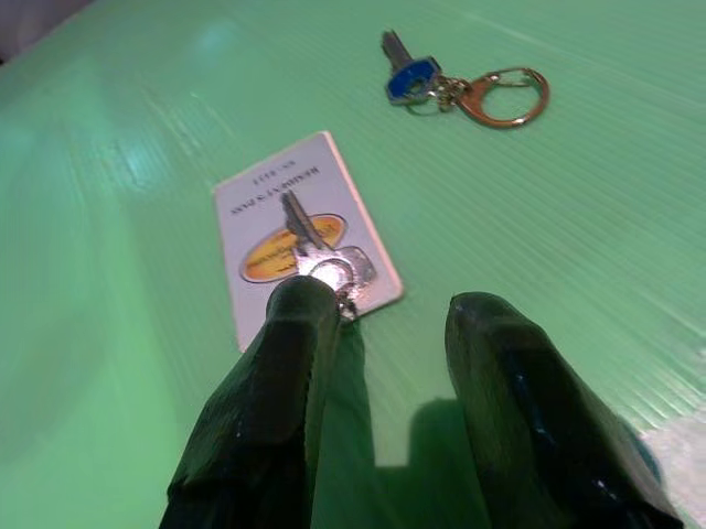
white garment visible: no
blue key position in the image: (x=414, y=81)
